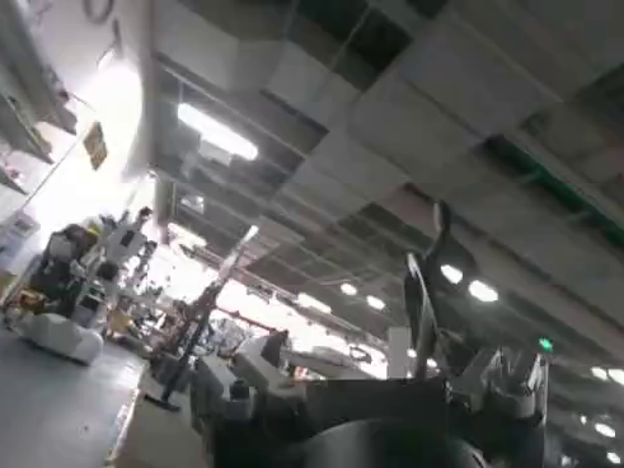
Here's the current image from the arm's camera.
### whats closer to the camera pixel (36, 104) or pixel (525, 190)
pixel (36, 104)

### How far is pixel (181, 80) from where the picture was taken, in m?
5.92 metres

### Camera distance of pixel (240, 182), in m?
7.70 metres

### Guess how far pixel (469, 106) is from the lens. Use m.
3.25 metres

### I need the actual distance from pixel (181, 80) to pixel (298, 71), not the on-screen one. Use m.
1.90 metres

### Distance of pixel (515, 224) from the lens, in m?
5.09 metres

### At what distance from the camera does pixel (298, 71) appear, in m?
4.95 metres

